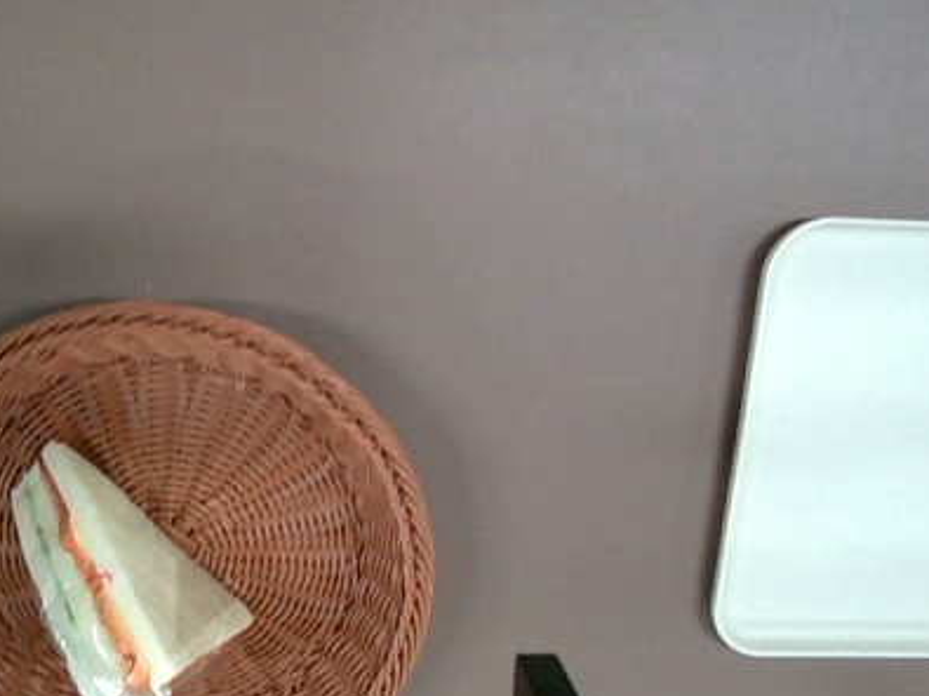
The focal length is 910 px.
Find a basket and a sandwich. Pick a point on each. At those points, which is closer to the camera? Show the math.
Basket: at (262, 464), depth ≈ 51.1 cm
Sandwich: at (132, 610), depth ≈ 43.0 cm
Compare the depths: 43.0 < 51.1
Closer: sandwich
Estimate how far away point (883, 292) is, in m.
0.507
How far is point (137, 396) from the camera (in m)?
0.497
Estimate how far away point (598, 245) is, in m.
0.499
